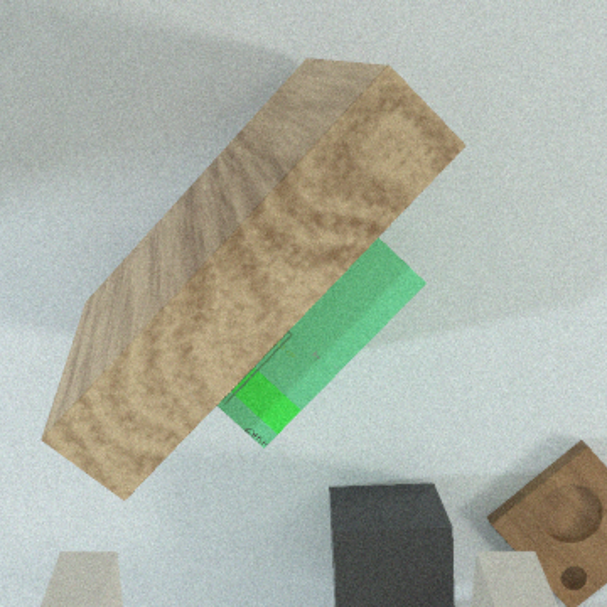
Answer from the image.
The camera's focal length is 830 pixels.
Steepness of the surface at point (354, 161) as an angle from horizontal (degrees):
12 deg
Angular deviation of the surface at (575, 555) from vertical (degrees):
90 deg
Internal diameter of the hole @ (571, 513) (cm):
3.5 centimetres
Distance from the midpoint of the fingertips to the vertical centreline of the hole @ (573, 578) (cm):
21.2 centimetres
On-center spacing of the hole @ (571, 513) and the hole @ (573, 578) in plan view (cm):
3.8 centimetres
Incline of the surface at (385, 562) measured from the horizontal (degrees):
0 deg
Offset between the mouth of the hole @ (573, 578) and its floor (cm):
0.7 centimetres
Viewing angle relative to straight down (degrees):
9 deg
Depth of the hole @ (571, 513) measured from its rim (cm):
0.6 centimetres
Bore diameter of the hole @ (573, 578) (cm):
1.5 centimetres
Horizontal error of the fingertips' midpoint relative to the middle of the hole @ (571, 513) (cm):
18.5 centimetres
